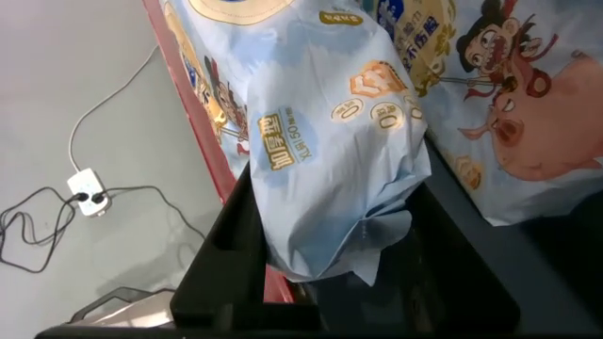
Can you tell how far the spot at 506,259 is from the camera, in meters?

0.186 meters

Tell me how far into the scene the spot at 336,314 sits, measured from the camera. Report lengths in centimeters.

17.2 centimeters

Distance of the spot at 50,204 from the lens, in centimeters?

117.6 centimeters

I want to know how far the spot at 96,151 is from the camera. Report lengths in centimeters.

124.3 centimeters

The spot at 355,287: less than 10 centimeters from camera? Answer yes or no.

no

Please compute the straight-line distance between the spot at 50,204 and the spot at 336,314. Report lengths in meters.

1.393 meters

